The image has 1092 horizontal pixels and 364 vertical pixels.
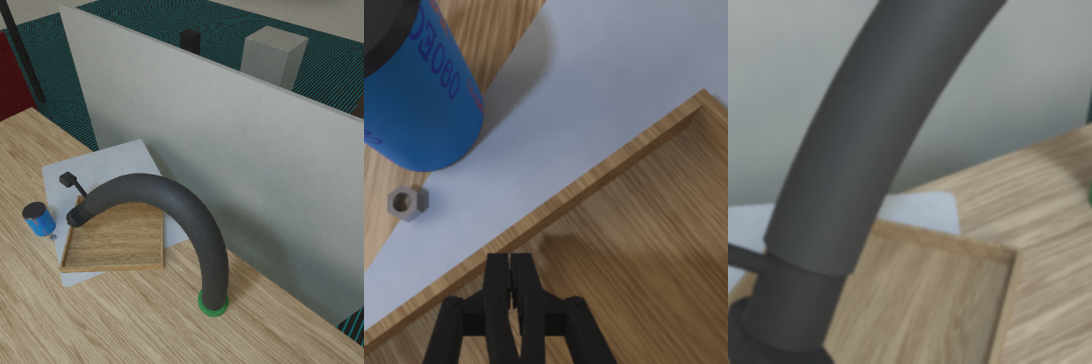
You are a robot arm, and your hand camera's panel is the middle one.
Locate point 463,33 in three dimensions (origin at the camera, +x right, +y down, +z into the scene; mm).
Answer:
(-57, -100, 263)

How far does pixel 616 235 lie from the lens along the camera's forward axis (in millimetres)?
215

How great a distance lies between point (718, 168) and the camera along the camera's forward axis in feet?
0.726

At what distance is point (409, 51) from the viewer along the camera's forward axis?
144 millimetres

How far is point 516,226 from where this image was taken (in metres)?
0.193

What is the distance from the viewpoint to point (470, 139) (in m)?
0.228

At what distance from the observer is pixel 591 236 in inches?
8.51

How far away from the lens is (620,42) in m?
0.250

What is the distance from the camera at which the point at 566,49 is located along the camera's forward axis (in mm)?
252

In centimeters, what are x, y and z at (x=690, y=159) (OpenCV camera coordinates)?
(7.7, -1.2, 22.4)

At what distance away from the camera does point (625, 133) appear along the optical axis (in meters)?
0.234

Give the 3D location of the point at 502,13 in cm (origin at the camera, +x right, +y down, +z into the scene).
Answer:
(-3.0, -11.2, 26.4)
